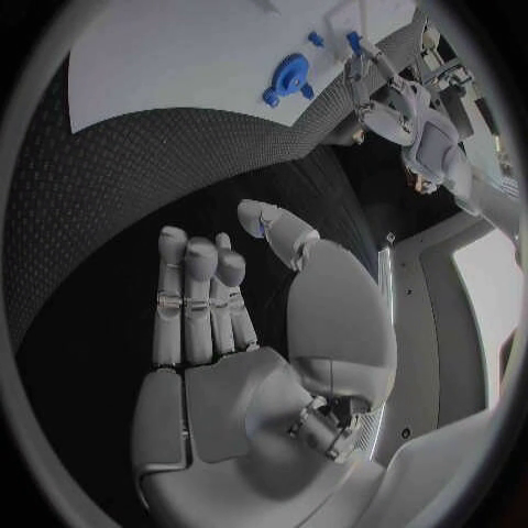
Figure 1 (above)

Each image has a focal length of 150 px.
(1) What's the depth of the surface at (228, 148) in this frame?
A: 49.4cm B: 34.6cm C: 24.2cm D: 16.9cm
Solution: C
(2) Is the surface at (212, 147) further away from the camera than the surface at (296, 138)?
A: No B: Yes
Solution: A
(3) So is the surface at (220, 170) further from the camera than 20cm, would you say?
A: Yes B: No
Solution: A
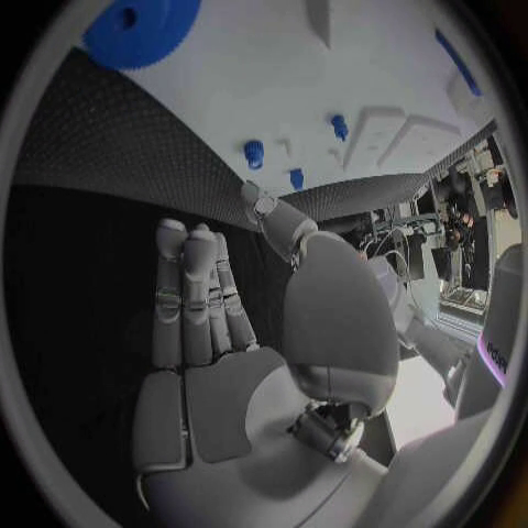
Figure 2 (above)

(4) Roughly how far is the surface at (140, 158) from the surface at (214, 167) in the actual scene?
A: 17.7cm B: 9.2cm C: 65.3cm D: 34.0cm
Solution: B
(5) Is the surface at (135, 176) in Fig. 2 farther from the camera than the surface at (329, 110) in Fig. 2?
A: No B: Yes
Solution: B
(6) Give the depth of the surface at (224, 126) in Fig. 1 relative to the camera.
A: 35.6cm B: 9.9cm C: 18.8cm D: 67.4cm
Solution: C
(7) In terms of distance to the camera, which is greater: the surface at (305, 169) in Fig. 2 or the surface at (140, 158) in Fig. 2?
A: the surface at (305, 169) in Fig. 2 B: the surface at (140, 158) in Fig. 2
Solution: A
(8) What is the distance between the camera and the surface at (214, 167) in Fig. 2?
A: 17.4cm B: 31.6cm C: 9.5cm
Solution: A
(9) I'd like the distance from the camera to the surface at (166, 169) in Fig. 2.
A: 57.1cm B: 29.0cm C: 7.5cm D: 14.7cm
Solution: D
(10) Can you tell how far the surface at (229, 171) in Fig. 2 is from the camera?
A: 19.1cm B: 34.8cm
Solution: A
